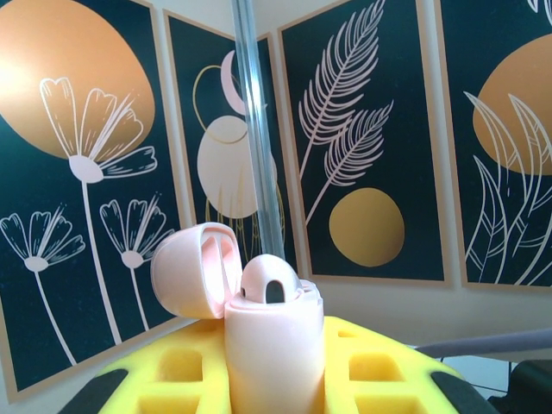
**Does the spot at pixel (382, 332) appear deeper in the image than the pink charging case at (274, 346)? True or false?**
true

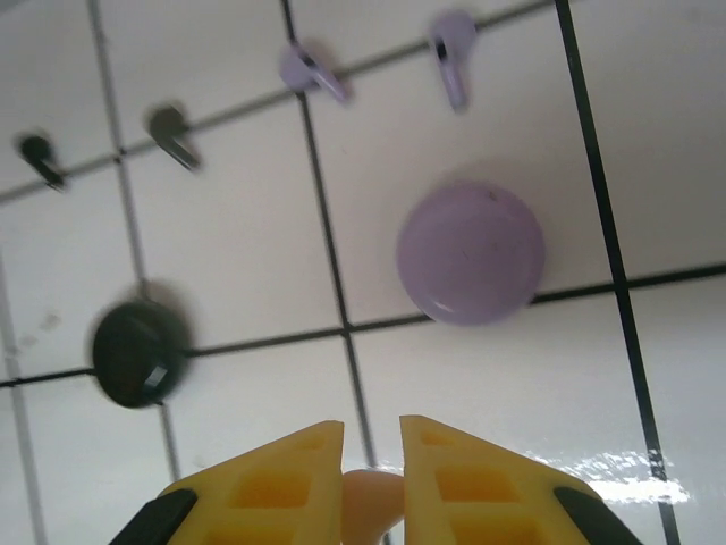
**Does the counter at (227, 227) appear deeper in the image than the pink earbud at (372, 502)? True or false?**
true

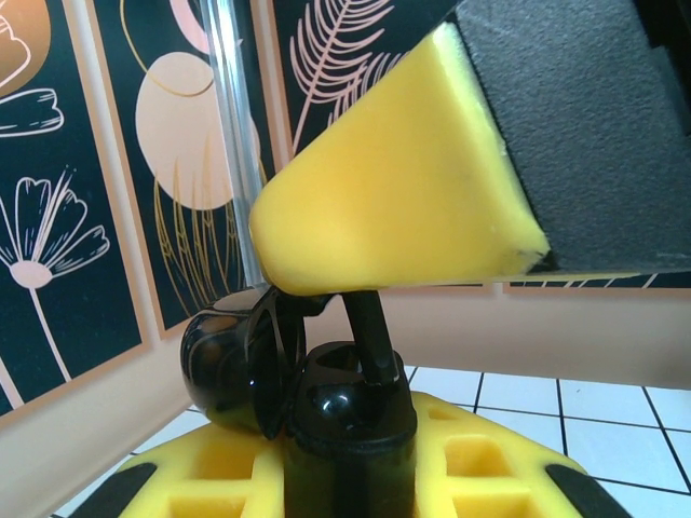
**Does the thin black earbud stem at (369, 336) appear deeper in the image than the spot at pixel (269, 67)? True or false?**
false

